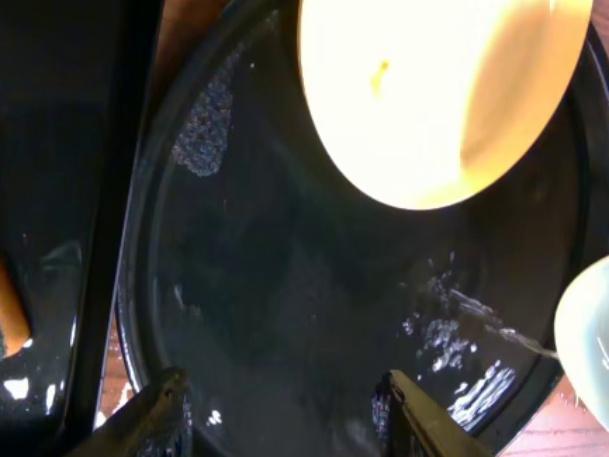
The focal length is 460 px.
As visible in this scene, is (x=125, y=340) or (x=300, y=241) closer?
(x=125, y=340)

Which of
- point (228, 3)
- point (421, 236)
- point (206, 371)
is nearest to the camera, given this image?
point (228, 3)

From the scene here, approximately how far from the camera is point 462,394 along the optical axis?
340mm

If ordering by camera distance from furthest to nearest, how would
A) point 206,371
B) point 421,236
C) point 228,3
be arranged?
point 421,236, point 206,371, point 228,3

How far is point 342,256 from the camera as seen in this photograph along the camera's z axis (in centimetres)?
26.5

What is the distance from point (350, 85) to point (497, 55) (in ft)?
0.341

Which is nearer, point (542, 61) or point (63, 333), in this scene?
point (63, 333)

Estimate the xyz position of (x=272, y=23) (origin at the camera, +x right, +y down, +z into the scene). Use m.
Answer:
(-0.016, -0.097, 0.215)

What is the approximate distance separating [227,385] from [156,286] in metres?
0.071

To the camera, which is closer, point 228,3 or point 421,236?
point 228,3

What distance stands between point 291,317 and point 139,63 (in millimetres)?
150

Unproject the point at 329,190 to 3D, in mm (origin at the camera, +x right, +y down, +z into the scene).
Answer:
(14, -21, 253)

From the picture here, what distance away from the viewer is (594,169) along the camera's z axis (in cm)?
34.7

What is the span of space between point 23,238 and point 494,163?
0.253 metres

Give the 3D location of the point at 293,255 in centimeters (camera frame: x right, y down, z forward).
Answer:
(-0.6, 1.5, 25.0)

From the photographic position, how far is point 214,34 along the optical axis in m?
0.195

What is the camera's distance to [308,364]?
0.269 metres

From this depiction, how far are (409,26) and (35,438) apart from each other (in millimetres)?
275

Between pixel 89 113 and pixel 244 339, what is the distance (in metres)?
0.136

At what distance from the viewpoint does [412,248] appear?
289 millimetres

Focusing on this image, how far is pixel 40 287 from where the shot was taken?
19.2 cm

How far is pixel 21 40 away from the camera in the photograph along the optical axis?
6.74 inches

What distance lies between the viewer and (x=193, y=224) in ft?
0.717
